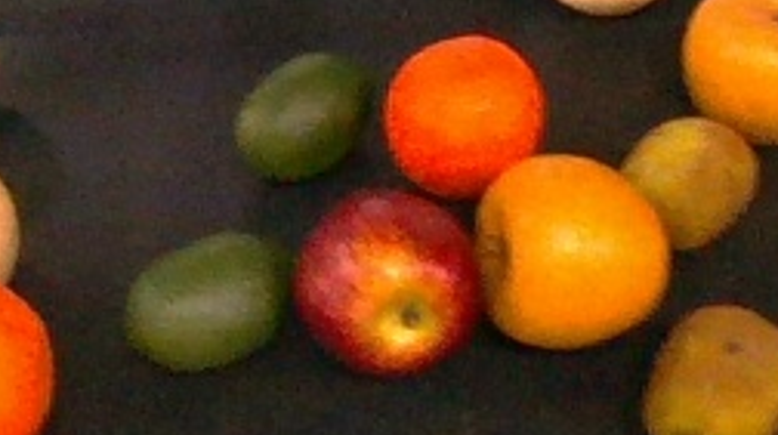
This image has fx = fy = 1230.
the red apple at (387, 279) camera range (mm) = 533
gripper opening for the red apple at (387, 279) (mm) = 81
